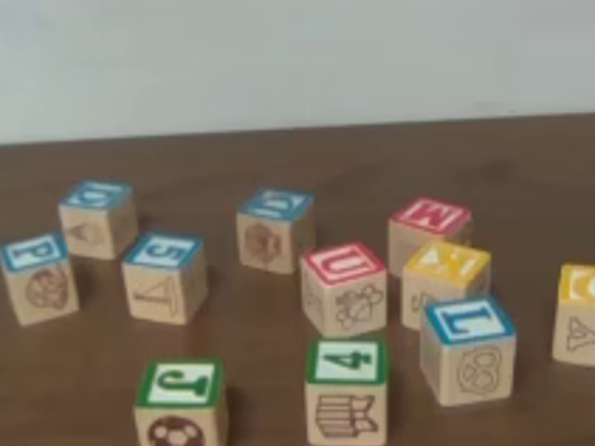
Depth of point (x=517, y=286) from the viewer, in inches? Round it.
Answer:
Looks like 18 in.
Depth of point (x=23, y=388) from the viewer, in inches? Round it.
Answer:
Looks like 15 in.
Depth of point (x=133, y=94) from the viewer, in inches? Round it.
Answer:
Looks like 24 in.
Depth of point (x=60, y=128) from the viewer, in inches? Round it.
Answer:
Looks like 25 in.
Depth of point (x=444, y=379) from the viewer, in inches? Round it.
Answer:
Looks like 14 in.
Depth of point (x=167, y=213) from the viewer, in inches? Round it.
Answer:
Looks like 21 in.
